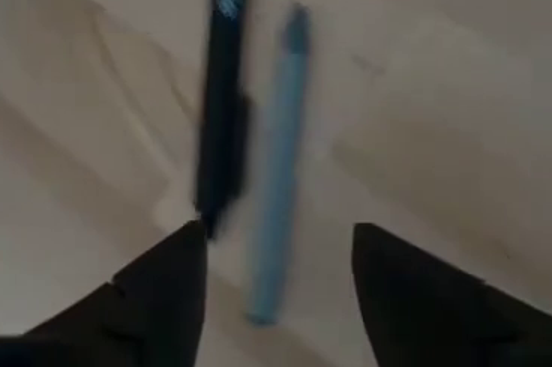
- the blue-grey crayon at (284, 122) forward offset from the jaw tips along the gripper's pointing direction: 4.3 cm
